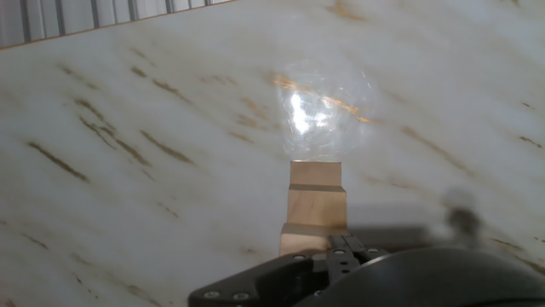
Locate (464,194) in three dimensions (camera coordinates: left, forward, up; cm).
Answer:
(-18.9, 39.3, -4.0)

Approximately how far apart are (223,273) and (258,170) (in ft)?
0.39

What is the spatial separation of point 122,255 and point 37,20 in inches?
11.50

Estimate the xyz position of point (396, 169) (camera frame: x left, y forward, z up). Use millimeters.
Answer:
(-123, 401, -15)

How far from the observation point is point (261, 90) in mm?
420

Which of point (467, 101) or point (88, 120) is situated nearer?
point (467, 101)

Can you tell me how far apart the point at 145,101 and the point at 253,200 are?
166mm

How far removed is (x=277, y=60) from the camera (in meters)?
0.42

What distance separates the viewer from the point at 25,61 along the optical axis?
1.487ft

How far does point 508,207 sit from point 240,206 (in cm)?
27.4

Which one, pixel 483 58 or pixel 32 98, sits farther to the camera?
pixel 32 98

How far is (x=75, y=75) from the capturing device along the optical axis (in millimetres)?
446

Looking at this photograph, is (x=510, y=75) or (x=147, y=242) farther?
(x=147, y=242)

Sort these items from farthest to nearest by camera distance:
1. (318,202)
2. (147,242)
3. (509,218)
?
(147,242)
(509,218)
(318,202)

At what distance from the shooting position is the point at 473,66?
1.292 feet

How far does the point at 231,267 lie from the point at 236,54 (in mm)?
233

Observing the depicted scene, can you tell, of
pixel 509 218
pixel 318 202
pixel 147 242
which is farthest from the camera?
pixel 147 242

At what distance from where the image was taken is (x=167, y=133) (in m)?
0.43

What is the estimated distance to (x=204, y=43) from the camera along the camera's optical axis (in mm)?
429

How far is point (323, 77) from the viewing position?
1.352ft

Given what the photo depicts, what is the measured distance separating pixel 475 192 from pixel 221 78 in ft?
0.95

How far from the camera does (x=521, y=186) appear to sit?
386 mm

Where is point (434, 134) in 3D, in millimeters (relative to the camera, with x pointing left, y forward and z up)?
(-161, 397, 21)
